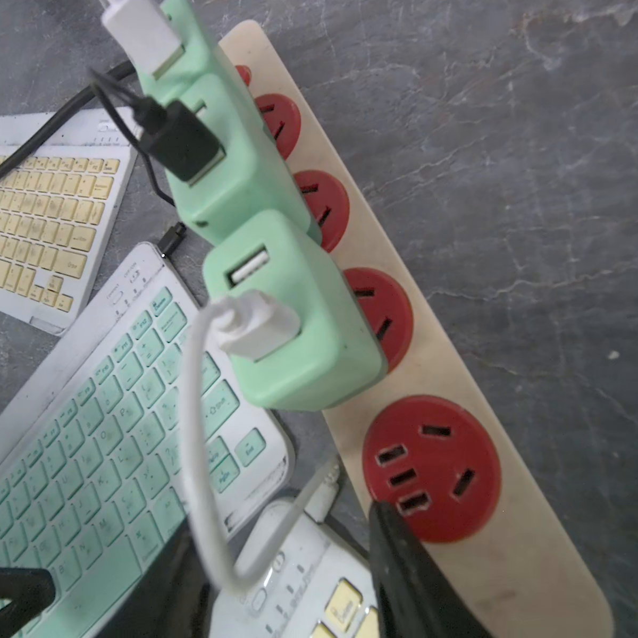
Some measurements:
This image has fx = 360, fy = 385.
**Question:** A point one quarter of the way from the power strip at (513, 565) toward the green charger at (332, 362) lies on which side of the power strip, right or left?
[A] left
[B] right
**Answer:** A

**Question:** Looking from the camera, where would a wedge on the green charger stop it from drifting sideways into the power strip, left or right?
[A] right
[B] left
**Answer:** A

**Question:** If y counts upward from the bottom of the image, does max(y of the green charger, y of the power strip) equal the y of the green charger?
[A] no
[B] yes
**Answer:** B

